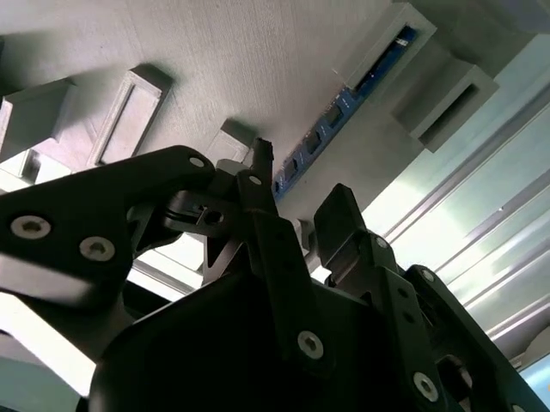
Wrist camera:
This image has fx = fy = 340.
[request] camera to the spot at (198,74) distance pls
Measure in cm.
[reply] 15.7 cm
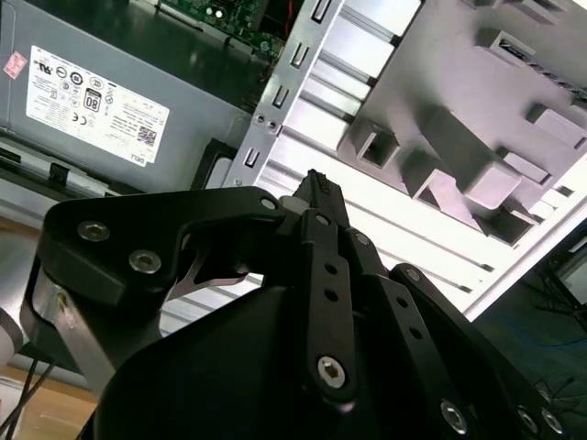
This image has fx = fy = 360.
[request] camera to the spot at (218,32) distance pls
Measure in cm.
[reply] 31.7 cm
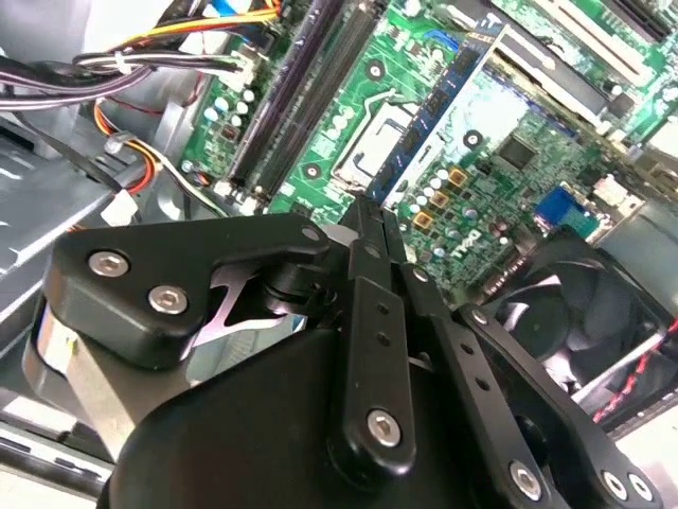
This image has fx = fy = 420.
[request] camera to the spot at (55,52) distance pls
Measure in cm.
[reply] 27.1 cm
